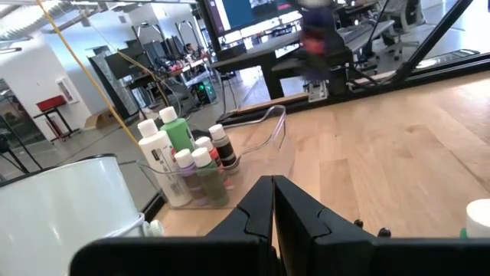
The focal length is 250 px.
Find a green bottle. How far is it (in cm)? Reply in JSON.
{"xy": [176, 126], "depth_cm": 44.4}
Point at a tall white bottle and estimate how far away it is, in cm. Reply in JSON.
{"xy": [155, 144], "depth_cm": 41.0}
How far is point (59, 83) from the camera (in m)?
5.017
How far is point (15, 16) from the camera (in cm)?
431.7
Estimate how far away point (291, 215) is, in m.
0.075
